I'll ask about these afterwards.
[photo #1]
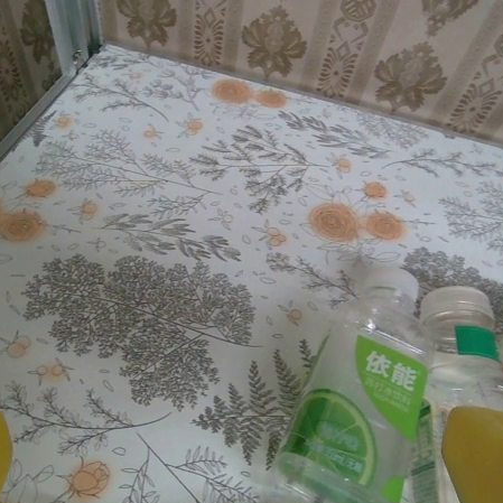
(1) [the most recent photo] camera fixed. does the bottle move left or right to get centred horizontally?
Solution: left
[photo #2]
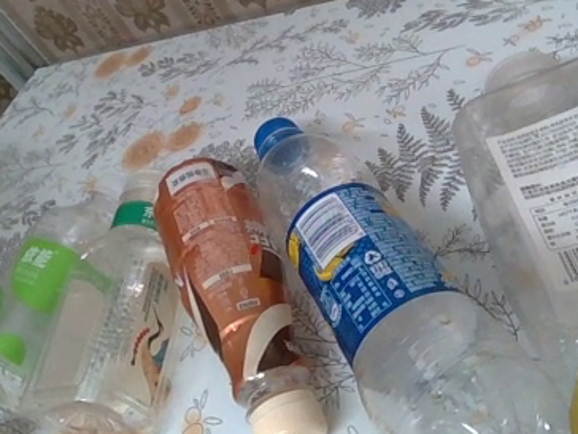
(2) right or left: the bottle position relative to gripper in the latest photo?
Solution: right
